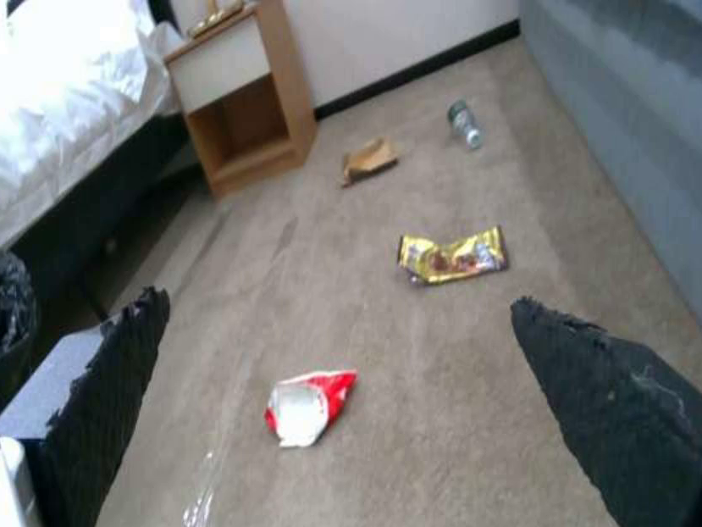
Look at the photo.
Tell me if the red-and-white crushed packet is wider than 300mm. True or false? false
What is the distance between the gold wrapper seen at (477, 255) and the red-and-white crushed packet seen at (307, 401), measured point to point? 387mm
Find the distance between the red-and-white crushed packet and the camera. 679mm
